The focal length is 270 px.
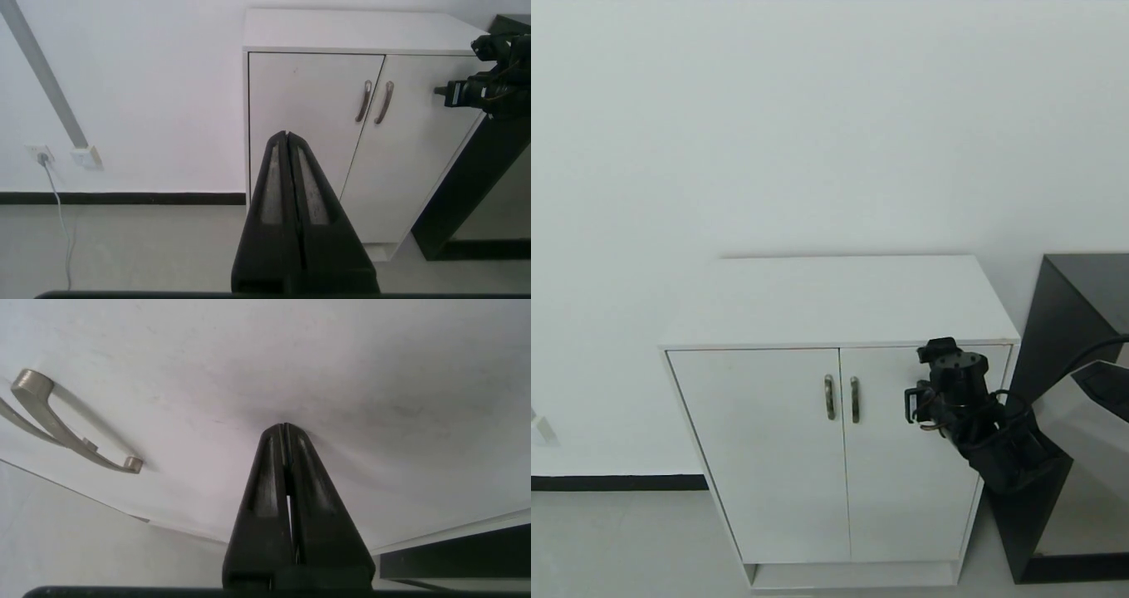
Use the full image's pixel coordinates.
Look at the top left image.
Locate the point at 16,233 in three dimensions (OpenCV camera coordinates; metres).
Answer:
(-0.838, 0.274, 0.918)

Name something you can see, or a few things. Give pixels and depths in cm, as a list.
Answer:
- cabinet [315,125]: 51.0 cm

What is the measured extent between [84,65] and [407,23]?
0.745m

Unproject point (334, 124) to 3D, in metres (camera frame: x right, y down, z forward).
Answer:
(0.130, -0.054, 0.512)

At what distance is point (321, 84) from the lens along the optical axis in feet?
1.500

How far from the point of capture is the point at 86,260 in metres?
0.862

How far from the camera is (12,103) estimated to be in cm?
73.7

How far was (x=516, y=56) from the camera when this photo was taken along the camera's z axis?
0.332 m

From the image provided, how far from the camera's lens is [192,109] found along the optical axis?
29.93 inches

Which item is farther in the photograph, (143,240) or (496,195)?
(143,240)

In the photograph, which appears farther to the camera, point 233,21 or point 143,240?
point 143,240

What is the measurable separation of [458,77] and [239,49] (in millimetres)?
451

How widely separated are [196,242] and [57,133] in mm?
536

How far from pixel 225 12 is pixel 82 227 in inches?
33.64

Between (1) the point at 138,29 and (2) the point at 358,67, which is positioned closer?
(2) the point at 358,67

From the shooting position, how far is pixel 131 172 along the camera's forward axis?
2.980 feet

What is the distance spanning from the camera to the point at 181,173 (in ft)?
3.011

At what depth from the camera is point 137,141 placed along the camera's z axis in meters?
0.827
